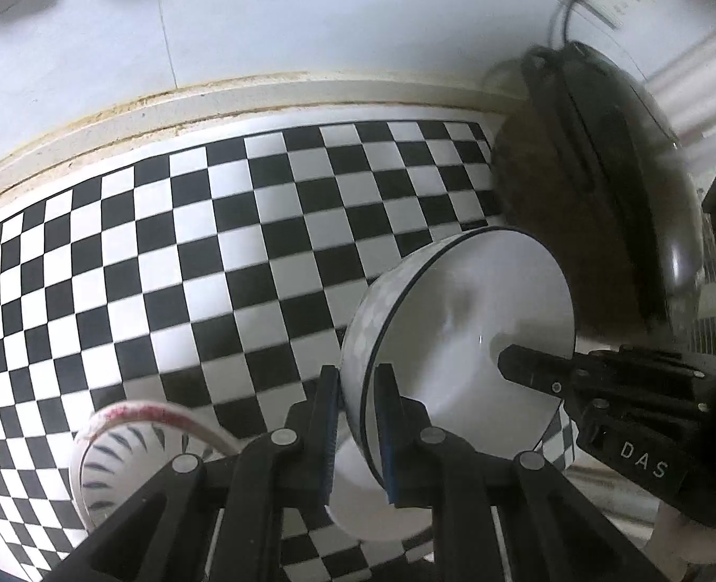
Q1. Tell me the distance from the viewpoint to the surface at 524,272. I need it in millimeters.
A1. Around 145mm.

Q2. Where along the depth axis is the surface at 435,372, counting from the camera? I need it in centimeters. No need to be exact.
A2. The surface at 435,372 sits about 17cm away.

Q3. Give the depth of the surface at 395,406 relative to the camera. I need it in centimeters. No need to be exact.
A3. Close to 9cm.

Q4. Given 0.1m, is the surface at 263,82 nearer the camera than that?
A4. no

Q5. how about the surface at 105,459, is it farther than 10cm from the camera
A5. yes

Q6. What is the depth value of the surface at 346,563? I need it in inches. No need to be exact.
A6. 9in.

